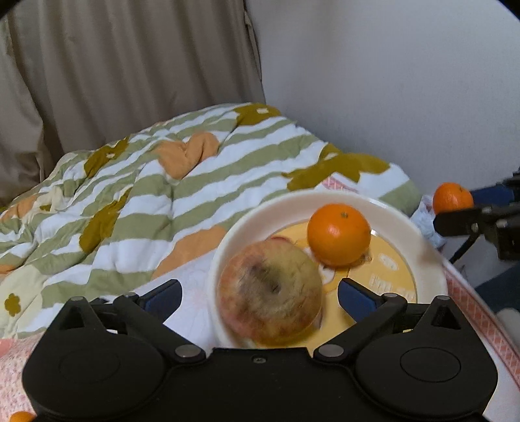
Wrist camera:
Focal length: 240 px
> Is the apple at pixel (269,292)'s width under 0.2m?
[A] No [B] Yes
B
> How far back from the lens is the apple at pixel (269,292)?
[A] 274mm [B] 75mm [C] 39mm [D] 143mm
D
